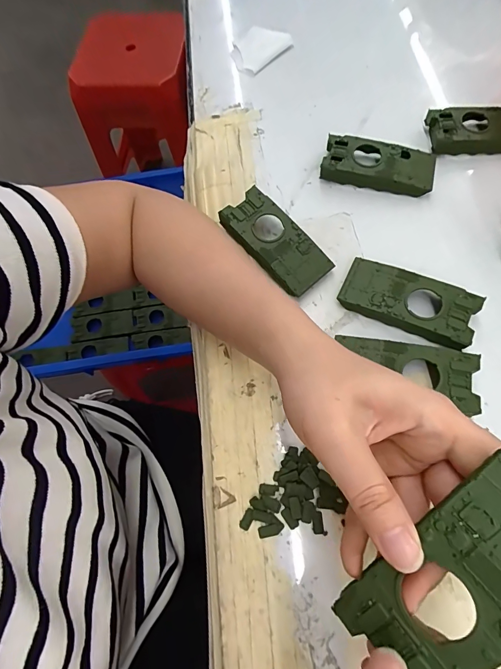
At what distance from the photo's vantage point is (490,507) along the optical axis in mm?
135

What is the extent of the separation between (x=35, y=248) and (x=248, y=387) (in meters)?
0.17

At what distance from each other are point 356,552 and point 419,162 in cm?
33.9

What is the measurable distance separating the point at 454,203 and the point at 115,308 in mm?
527

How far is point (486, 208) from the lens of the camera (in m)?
0.33

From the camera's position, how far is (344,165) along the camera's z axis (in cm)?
34.0

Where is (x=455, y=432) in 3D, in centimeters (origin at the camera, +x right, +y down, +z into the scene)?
(8.8, 4.2, 15.3)

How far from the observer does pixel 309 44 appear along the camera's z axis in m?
0.43

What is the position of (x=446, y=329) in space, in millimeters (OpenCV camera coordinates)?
(151, -4, 275)

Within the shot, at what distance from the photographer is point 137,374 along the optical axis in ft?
2.31

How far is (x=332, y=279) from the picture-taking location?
1.043ft

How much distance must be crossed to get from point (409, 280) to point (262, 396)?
0.15 m

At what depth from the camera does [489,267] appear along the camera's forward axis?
31.1 cm

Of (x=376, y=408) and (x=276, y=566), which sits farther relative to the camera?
(x=276, y=566)

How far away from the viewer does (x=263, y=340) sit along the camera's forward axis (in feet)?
0.71

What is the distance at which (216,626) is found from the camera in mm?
235

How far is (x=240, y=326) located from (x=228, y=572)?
0.17 metres

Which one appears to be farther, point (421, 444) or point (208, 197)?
point (208, 197)

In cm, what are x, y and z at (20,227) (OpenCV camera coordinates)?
(-13.3, -6.1, 20.6)

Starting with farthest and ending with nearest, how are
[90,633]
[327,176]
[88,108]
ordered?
[88,108], [327,176], [90,633]

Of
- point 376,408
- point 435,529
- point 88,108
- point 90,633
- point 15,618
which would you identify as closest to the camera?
point 435,529

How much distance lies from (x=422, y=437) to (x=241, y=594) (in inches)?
6.80
